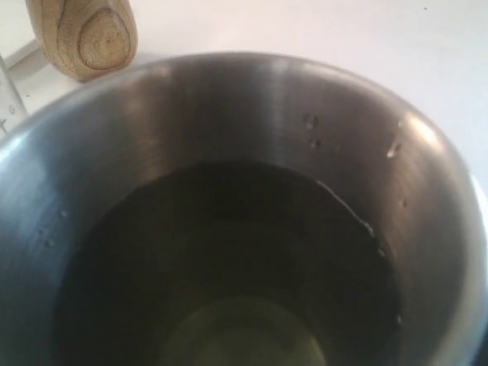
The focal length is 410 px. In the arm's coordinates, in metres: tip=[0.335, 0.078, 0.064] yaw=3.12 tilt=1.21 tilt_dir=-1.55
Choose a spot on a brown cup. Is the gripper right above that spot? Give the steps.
Brown cup: pixel (80, 11)
Where the gripper would land: (255, 354)
Offset right in the picture ≈ -0.113 m
Offset up in the picture ≈ 0.214 m
Picture right, in the arm's axes = (cos(yaw), sin(yaw)) = (cos(3.12), sin(3.12)) = (-1.000, 0.022)
Picture up, in the arm's axes = (-sin(yaw), cos(yaw)) = (-0.022, -1.000)
Move = offset right · picture right + offset up · picture up = -0.113 · (-1.000, 0.022) + 0.214 · (-0.022, -1.000) = (0.108, -0.216) m
Target = tip + move = (0.335, 0.078) + (0.108, -0.216) = (0.443, -0.138) m
Distance to move = √(0.108² + (-0.216)²) = 0.241 m
Lined up (within 0.02 m)? 0.241 ≥ 0.02, so no
